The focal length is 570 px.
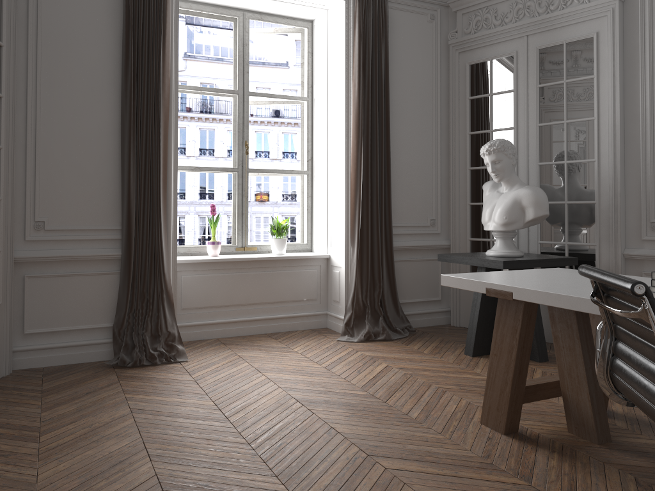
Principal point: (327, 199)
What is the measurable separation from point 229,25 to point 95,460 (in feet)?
22.6

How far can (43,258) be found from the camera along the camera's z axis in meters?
3.96

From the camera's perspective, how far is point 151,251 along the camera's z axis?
13.8 feet

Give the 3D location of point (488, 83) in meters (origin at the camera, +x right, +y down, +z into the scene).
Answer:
(1.48, -1.07, 5.21)

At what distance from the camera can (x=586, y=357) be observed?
2.74 meters

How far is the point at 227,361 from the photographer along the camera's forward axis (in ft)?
13.5

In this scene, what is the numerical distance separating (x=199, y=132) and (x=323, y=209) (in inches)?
132

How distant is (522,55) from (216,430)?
3.94m

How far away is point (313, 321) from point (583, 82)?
10.2 ft

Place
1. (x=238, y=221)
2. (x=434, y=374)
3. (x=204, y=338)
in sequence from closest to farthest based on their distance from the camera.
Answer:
(x=434, y=374), (x=204, y=338), (x=238, y=221)

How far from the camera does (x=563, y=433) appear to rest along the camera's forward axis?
9.13ft

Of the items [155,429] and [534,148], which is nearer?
[155,429]

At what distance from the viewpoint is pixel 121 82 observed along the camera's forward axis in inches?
167

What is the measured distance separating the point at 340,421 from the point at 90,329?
2165mm

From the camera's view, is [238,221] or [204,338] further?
[238,221]

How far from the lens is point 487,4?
17.1ft

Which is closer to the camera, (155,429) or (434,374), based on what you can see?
(155,429)

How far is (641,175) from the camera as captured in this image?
4256 millimetres

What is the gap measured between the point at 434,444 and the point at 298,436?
0.65m

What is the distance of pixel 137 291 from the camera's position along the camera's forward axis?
4.16 metres

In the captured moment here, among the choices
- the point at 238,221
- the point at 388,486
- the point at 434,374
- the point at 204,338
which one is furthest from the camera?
the point at 238,221

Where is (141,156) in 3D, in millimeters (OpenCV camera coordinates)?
(-1388, -324, 4223)

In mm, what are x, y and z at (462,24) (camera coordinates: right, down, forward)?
(1295, -1676, 5412)
